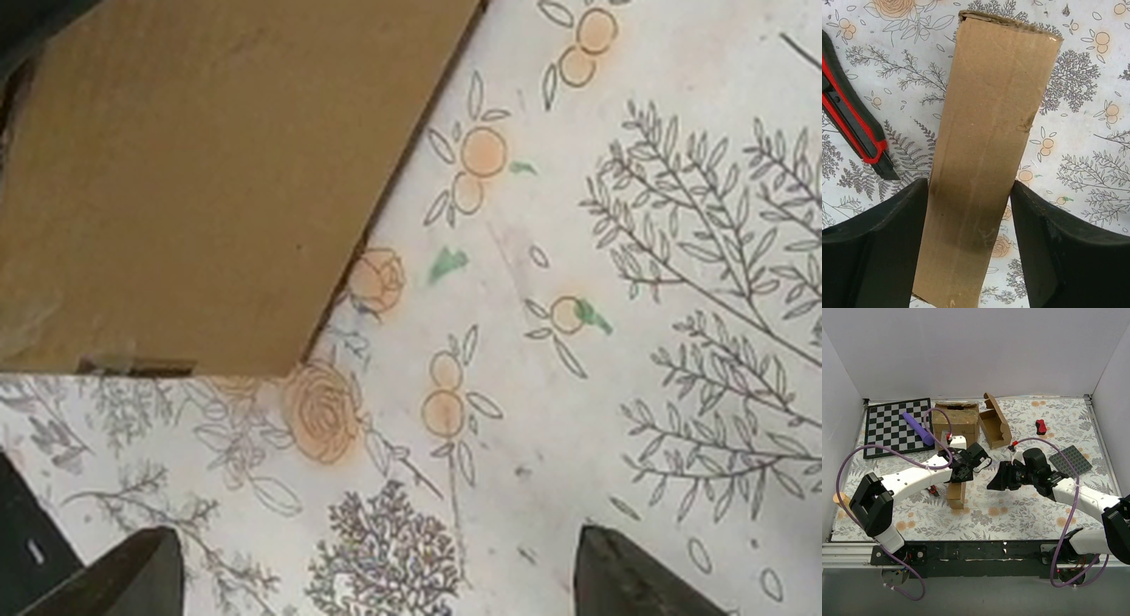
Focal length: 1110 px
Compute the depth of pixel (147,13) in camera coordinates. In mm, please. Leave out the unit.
202
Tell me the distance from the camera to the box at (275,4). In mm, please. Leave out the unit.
217
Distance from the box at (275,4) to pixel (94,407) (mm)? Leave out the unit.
191
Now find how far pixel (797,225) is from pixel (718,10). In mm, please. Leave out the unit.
44
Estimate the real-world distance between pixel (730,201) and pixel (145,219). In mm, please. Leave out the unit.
116
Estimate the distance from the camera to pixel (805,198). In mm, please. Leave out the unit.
205
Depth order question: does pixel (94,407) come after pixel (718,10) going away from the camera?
yep
